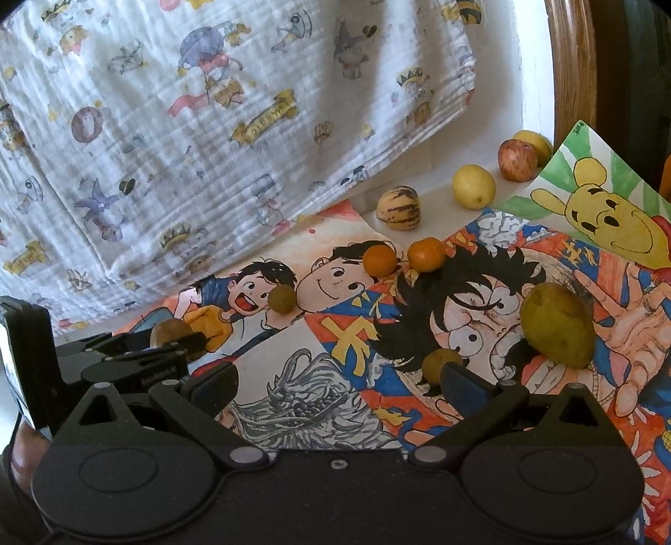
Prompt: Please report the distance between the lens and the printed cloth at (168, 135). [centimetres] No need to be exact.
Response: 23 cm

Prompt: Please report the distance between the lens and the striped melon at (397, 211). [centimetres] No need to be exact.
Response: 34 cm

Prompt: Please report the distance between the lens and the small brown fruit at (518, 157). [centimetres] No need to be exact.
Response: 36 cm

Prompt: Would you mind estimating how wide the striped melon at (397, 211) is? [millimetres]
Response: 49 mm

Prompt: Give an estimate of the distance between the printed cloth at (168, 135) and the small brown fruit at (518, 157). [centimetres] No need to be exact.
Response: 43 cm

